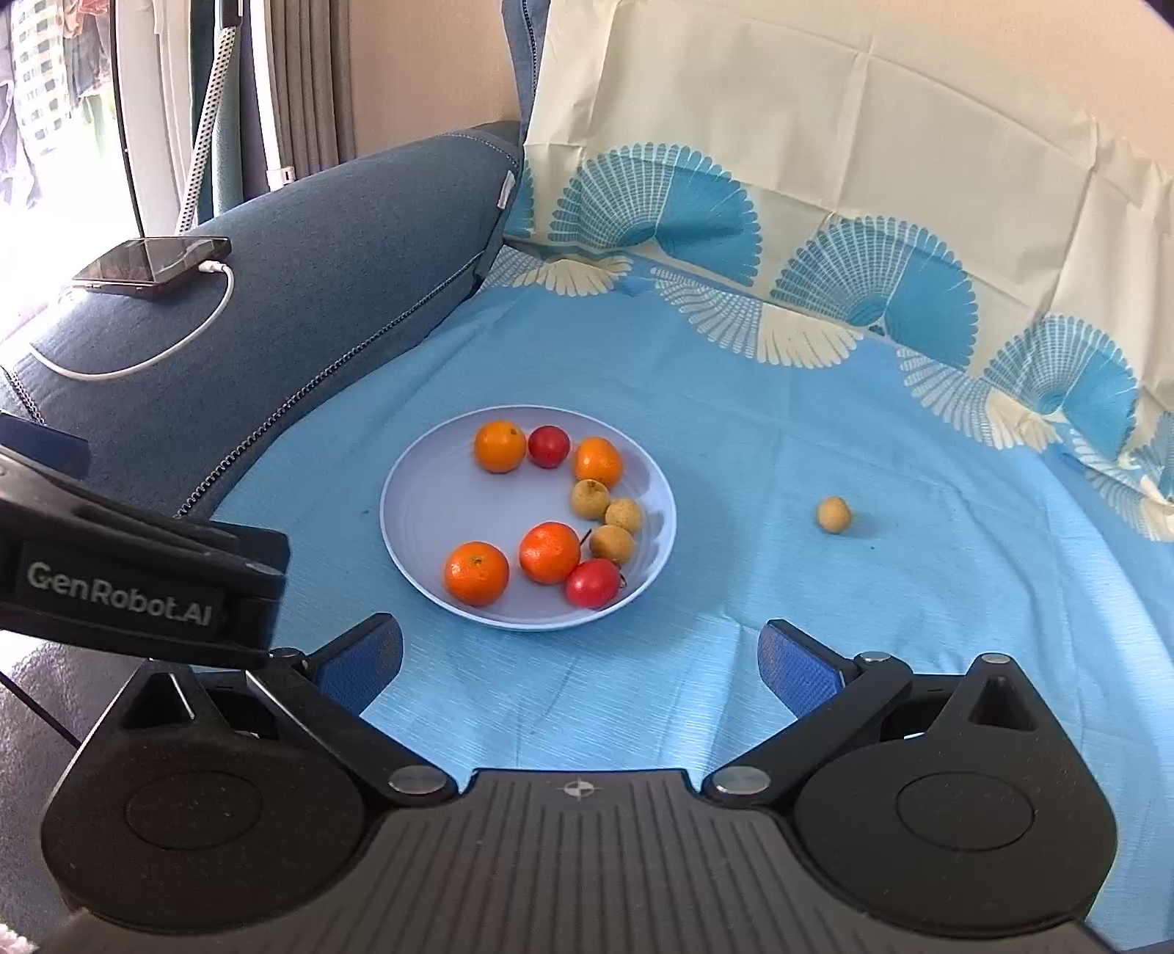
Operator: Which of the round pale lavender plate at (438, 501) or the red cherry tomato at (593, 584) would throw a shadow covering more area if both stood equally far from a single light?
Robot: The round pale lavender plate.
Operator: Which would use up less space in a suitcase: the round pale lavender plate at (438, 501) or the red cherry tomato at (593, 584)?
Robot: The red cherry tomato.
